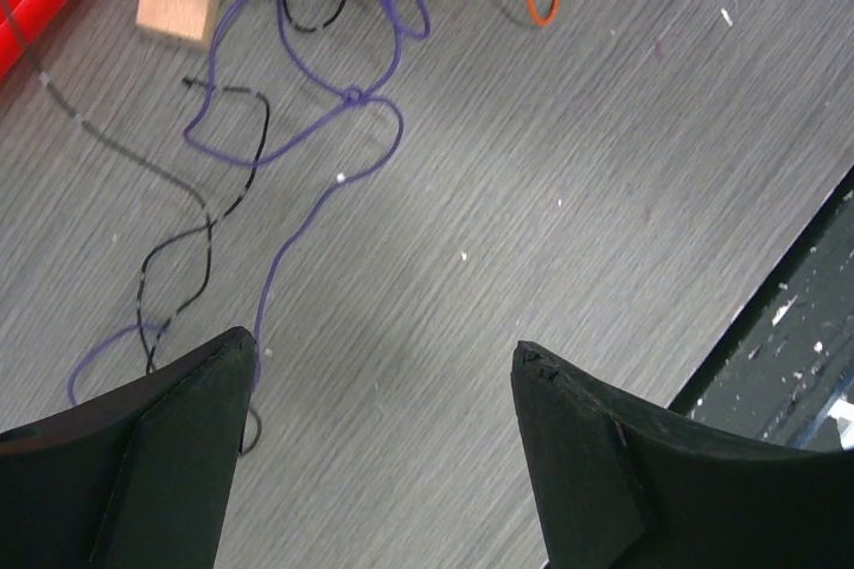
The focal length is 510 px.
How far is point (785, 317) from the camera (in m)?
0.248
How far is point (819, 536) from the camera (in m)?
0.047
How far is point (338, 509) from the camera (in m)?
0.235
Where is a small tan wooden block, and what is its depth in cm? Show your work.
Position in the image: (167, 23)
Opposite edges: (136, 24), (215, 24)
Size in the image = 215 − 136 = 79 px
True size ≈ 2.8 cm
Depth = focal length × true size / size in the image = 510 × 2.8 / 79 = 18.1 cm
